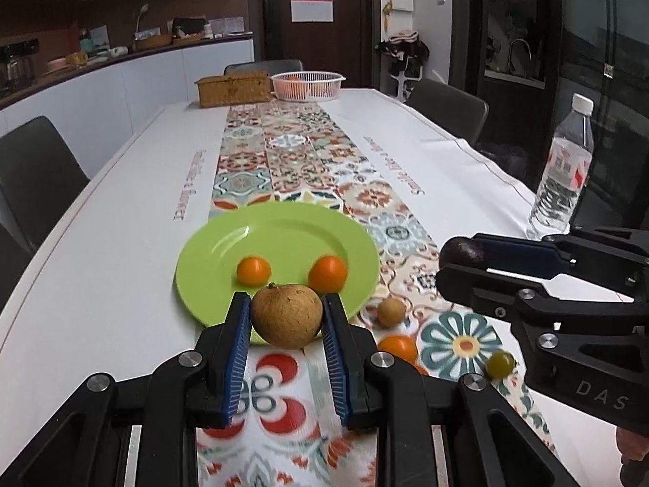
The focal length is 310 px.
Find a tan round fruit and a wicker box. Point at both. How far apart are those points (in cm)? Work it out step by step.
Tan round fruit: at (284, 313), depth ~ 10.4 cm
Wicker box: at (237, 88), depth ~ 98.8 cm
Offset across the image ~ 51.9 cm
Depth offset = 98.8 - 10.4 = 88.4 cm
Distance = sqrt(offset across the image**2 + depth offset**2) = sqrt(51.9**2 + 88.4**2) = 102.5 cm
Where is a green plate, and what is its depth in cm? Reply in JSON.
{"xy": [290, 233], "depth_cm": 38.7}
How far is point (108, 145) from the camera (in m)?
1.48
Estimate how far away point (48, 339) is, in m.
0.26
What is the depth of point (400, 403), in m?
0.06
